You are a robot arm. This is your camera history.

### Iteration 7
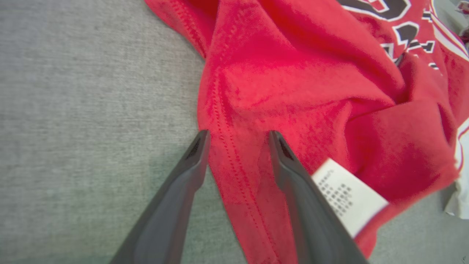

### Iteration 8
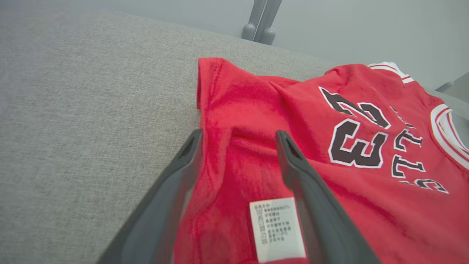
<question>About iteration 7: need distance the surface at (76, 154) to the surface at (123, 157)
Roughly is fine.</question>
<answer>2 cm</answer>

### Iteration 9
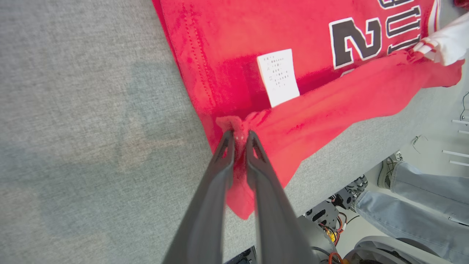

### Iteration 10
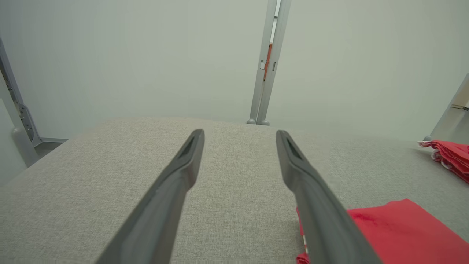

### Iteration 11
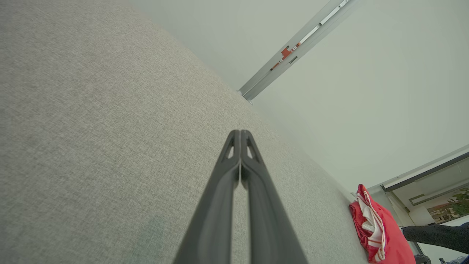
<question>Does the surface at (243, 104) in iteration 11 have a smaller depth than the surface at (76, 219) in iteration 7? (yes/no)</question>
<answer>no</answer>
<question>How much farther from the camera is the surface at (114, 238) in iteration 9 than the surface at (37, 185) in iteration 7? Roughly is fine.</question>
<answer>5 cm</answer>
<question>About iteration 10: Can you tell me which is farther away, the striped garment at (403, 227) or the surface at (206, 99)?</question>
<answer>the surface at (206, 99)</answer>
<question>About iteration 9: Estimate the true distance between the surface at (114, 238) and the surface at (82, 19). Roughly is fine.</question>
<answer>15 cm</answer>
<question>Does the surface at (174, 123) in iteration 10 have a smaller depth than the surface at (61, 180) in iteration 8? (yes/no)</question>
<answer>no</answer>
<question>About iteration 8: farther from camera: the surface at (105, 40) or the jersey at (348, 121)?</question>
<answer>the surface at (105, 40)</answer>
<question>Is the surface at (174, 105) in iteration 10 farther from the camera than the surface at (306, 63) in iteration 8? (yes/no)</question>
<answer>yes</answer>
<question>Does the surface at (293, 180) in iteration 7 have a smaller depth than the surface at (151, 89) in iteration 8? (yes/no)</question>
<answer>yes</answer>
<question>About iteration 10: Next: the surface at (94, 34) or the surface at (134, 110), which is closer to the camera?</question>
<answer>the surface at (94, 34)</answer>
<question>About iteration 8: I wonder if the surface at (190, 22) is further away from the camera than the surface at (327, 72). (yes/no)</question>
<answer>yes</answer>
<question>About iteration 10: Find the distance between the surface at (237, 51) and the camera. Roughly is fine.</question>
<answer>70 cm</answer>
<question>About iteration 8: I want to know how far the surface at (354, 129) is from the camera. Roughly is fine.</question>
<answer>17 cm</answer>
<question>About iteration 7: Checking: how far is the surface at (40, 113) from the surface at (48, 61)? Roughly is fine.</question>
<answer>3 cm</answer>
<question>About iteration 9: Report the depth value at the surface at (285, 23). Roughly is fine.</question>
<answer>15 cm</answer>
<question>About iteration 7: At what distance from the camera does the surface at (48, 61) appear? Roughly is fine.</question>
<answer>8 cm</answer>
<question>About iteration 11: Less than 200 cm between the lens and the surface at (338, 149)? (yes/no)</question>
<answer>yes</answer>
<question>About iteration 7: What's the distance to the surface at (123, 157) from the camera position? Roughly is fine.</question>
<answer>9 cm</answer>
